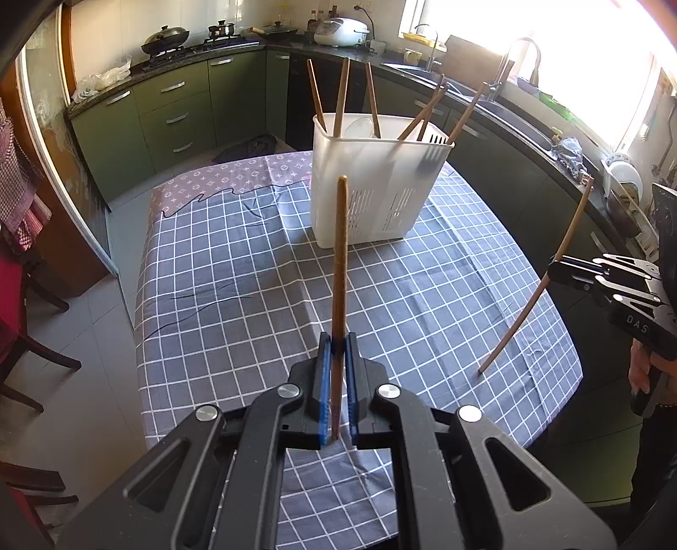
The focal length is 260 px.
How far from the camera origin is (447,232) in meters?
0.380

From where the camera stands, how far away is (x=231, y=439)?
0.060m

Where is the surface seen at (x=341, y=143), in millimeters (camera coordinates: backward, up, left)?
(-201, 114, -4)

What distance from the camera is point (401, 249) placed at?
34.8cm

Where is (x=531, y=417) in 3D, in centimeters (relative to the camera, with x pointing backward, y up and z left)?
(-23.0, -18.3, -25.3)

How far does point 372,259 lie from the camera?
0.333 metres

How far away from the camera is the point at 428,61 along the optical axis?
95.0 centimetres

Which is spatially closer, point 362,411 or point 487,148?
point 362,411

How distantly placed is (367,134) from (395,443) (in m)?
0.280

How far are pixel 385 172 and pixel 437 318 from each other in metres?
0.179

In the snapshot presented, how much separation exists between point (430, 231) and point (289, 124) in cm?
150.6

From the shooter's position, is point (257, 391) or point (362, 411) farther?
point (257, 391)

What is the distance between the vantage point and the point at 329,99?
3.598ft

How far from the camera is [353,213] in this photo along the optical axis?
0.284 meters

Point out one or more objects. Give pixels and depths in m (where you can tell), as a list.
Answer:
- blue checked cloth (237,275): 0.295 m
- rice cooker (340,31)
- sink (499,97): 0.881 m
- wooden chopstick (340,253)
- white slotted utensil holder (376,190): 0.263 m

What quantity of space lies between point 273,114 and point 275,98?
141mm

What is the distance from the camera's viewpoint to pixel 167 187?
372 mm

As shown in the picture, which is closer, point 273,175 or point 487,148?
point 273,175
